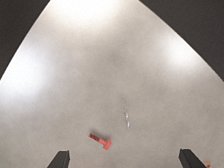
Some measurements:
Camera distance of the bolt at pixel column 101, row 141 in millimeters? About 361 mm.
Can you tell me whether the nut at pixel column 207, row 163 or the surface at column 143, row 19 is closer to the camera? The surface at column 143, row 19.
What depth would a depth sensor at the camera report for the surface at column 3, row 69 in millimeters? About 1238 mm.
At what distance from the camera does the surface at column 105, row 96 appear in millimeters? About 354 mm.
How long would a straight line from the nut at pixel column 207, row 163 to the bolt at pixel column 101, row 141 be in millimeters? About 243 mm.
